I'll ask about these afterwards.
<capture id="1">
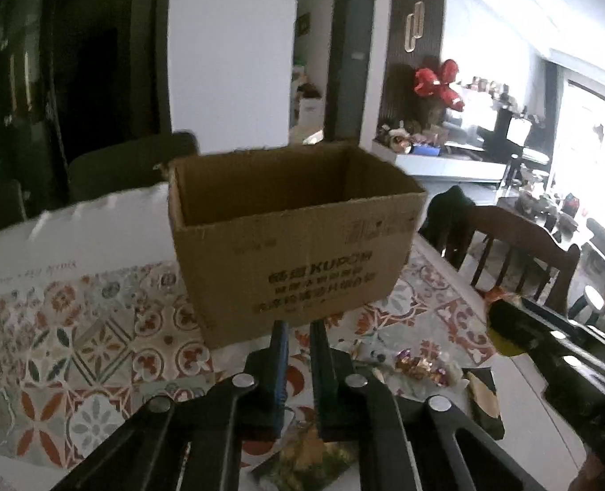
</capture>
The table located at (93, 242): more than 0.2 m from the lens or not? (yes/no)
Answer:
Yes
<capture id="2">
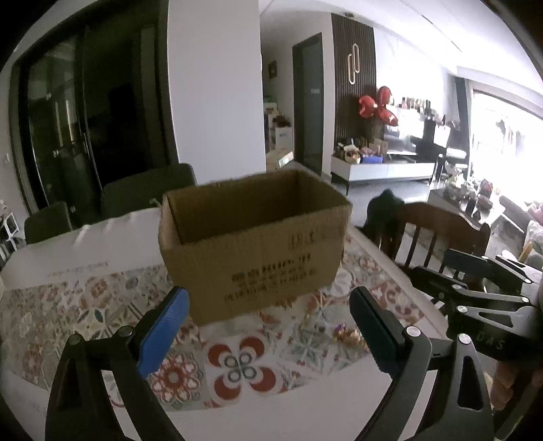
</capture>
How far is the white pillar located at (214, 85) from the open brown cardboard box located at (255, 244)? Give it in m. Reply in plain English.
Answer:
Around 1.28 m.
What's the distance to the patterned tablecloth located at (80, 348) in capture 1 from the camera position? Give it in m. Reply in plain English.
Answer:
The depth is 0.23 m.
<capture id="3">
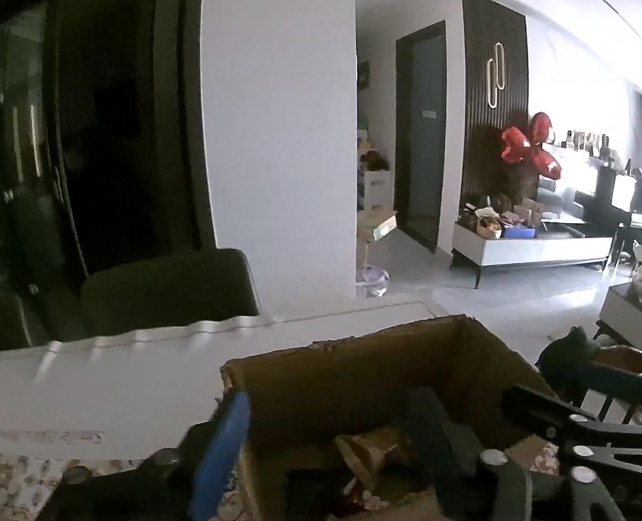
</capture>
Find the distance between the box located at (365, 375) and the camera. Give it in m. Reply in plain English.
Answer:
Around 0.28 m.
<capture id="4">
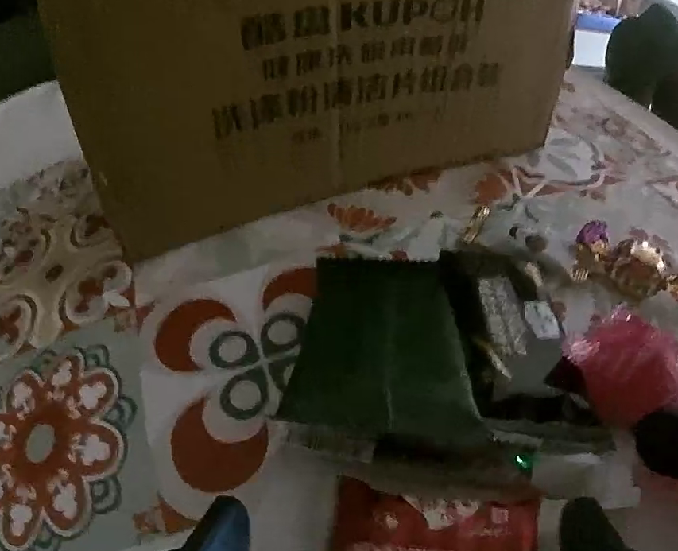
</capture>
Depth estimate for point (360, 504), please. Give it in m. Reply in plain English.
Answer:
I'd estimate 0.11 m.
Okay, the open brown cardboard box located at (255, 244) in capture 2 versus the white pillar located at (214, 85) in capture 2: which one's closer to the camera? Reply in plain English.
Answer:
Closer: the open brown cardboard box
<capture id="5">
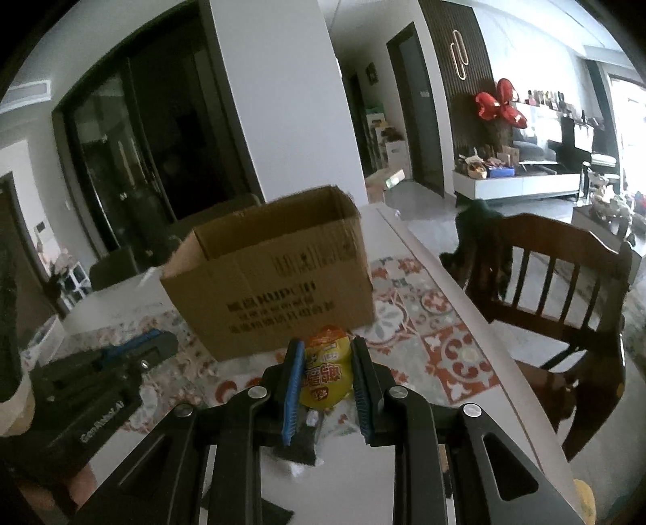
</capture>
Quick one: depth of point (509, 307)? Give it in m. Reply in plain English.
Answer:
I'd estimate 0.39 m.
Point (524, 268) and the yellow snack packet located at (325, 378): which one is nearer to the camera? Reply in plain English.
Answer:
Closer: the yellow snack packet located at (325, 378)
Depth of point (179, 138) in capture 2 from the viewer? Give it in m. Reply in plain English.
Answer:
About 1.16 m from the camera.
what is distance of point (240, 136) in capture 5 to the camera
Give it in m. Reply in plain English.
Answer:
Depth: 1.17 m.
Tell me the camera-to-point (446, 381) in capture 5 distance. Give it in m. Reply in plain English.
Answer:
0.22 m from the camera.
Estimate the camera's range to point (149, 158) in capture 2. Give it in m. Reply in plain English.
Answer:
1.32 m.
